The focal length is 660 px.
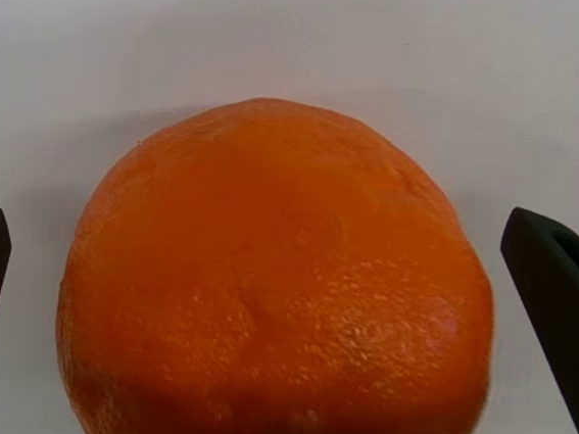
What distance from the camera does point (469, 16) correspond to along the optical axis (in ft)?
0.48

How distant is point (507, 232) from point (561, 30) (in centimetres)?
4.9

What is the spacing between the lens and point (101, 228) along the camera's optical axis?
0.307 ft

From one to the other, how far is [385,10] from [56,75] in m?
0.07

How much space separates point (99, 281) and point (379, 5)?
0.09m

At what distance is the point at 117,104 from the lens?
14.2cm

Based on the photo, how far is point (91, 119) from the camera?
14.2 centimetres

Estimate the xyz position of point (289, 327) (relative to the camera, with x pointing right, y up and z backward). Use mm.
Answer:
(0, -14, -82)

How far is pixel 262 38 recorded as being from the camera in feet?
0.46

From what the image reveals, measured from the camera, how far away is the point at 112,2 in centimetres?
13.6

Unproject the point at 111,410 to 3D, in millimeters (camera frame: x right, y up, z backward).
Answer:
(-25, -27, -88)

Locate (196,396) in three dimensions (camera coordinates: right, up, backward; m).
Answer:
(-0.012, -0.023, -0.083)

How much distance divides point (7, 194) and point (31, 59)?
0.03 m

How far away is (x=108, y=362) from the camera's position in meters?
0.09

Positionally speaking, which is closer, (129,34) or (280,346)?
(280,346)

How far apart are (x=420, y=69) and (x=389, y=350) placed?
80 millimetres

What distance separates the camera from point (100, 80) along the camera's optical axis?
0.14 m

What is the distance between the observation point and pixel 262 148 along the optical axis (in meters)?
0.09

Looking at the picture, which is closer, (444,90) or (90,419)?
(90,419)

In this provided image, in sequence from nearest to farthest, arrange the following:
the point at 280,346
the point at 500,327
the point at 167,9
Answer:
1. the point at 280,346
2. the point at 167,9
3. the point at 500,327

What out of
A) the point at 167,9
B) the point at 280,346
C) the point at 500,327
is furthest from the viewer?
the point at 500,327

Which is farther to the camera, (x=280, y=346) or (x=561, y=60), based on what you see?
(x=561, y=60)

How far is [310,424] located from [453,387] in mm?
20
